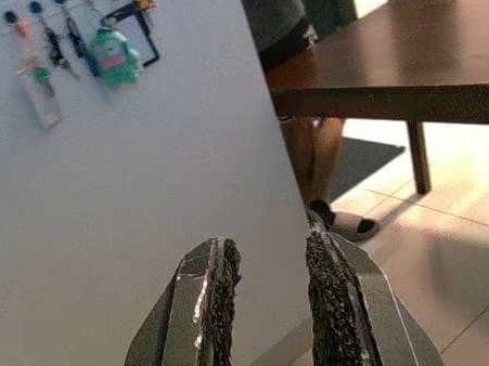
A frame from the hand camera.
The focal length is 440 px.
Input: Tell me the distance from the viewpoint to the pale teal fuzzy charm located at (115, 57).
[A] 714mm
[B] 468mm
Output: A
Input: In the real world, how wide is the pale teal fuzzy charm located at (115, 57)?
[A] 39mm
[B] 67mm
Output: B
